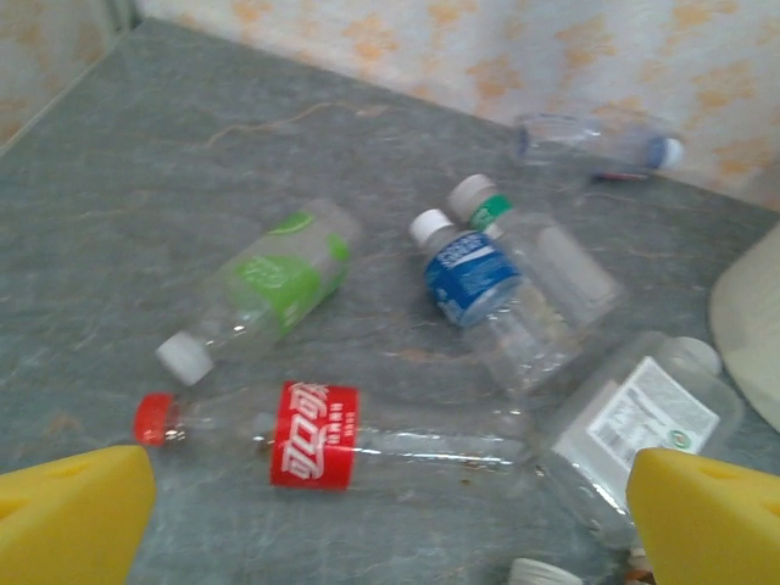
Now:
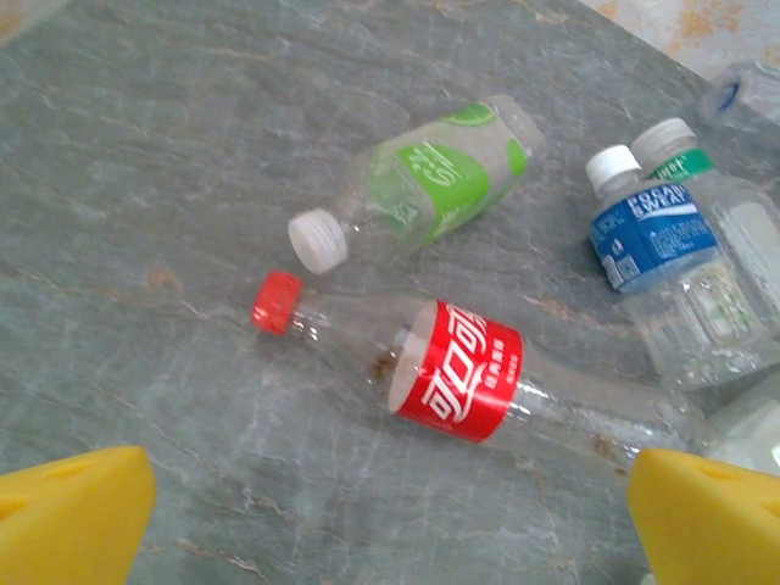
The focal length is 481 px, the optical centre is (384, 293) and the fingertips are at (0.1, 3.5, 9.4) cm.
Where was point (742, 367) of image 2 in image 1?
[554, 365]
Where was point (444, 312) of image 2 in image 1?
[287, 393]
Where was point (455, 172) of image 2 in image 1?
[284, 274]
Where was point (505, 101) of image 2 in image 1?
[321, 203]
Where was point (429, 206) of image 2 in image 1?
[268, 307]
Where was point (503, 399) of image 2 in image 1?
[348, 450]
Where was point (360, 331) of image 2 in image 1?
[228, 425]
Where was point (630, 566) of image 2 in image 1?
[512, 557]
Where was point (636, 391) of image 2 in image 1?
[472, 410]
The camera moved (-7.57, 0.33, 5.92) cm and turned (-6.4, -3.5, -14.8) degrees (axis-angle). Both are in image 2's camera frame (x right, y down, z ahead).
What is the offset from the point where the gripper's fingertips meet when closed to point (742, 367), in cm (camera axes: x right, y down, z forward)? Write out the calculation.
In image 1: (554, 365)
Lens distortion: small
With the camera's turn undone = (554, 365) rotated by (6.4, 3.5, 14.8) degrees = (567, 357)
Shift in x = 567 − 742 = -175 px
Pixels from centre = 567 − 384 = 183 px
Depth = (focal length × move right − pixels from centre × move ahead) ÷ shift = (481 × (-7.57) − 183 × 5.92) ÷ (-175) = (-3641.17 − 1083.36) ÷ (-175) = -4724.53 ÷ (-175) = 27.0 cm
Right of the camera ≈ 20.4 cm
Down from the camera ≈ 4.2 cm
Offset = (right, down, depth) − fingertips = (20.4, 4.2, 27.0) − (0.1, 3.5, 9.4) = (20.3, 0.7, 17.6) cm
Would the fingertips close on that exact spot? no
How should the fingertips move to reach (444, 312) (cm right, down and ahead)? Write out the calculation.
In image 1: (287, 393)
Lens distortion: small
With the camera's turn undone = (287, 393) rotated by (6.4, 3.5, 14.8) degrees = (303, 314)
Shift in x = 303 − 444 = -141 px
Pixels from centre = 303 − 384 = -81 px
Depth = (focal length × move right − pixels from centre × move ahead) ÷ shift = (481 × (-7.57) − (-81) × 5.92) ÷ (-141) = (-3641.17 − (-479.52)) ÷ (-141) = -3161.65 ÷ (-141) = 22.4 cm
Right of the camera = (x − centre x) × depth ÷ focal length = (444 − 384) × 22.4 ÷ 481 = 2.8 cm
Down from the camera = (y − centre y) × depth ÷ focal length = (312 − 293) × 22.4 ÷ 481 = 0.9 cm
Offset = (right, down, depth) − fingertips = (2.8, 0.9, 22.4) − (0.1, 3.5, 9.4) = (2.7, -2.6, 13.0) cm
Would the fingertips close on that exact spot? no
